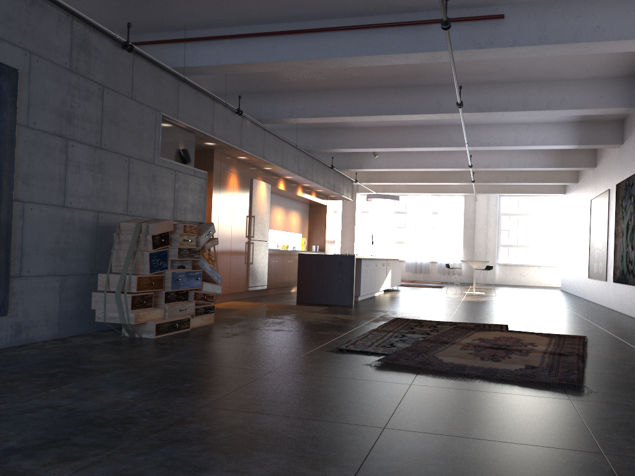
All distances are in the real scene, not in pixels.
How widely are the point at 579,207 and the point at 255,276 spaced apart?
10.6 metres

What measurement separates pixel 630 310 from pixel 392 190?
12037mm

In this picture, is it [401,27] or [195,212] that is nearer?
[401,27]

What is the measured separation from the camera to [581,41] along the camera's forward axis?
20.6ft

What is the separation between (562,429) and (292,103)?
8333 millimetres

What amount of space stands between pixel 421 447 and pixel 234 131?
746 centimetres

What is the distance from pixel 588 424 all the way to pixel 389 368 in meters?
1.76

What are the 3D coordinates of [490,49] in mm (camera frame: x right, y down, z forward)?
(1792, -2395, 6570)

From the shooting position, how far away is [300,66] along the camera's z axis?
7371 mm

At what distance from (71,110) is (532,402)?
5118mm

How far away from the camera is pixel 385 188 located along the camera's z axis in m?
21.5

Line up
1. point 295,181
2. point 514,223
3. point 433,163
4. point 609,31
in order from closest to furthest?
point 609,31 < point 295,181 < point 433,163 < point 514,223

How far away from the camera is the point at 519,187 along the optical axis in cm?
2017

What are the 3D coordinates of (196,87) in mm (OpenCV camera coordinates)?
(-2053, -2303, 7786)

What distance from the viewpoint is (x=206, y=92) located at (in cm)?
806

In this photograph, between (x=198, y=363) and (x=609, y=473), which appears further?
(x=198, y=363)

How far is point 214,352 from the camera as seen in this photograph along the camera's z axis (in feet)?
16.6

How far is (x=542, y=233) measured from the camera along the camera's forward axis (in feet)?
74.9

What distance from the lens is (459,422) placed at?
317 cm

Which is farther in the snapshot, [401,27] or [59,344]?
[401,27]

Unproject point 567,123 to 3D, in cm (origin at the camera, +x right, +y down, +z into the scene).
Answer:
(483, -271, 1169)

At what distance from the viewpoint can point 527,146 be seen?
471 inches

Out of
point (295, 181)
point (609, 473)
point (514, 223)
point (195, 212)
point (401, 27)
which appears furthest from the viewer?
point (514, 223)
